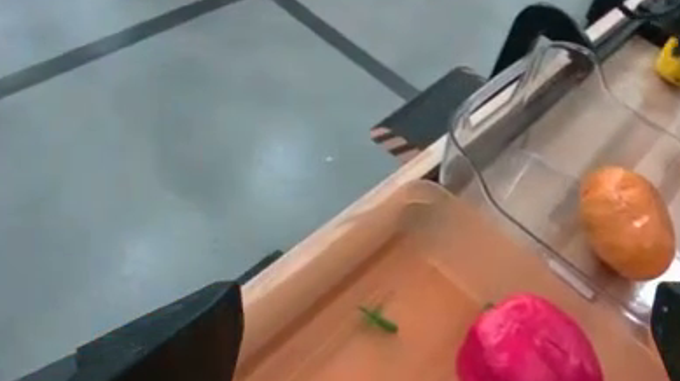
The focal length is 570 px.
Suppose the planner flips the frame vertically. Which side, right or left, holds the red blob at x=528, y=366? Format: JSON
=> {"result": "right"}
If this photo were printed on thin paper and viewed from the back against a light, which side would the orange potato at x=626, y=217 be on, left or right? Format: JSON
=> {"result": "left"}
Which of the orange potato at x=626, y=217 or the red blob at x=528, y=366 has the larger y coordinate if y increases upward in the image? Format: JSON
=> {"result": "the orange potato"}
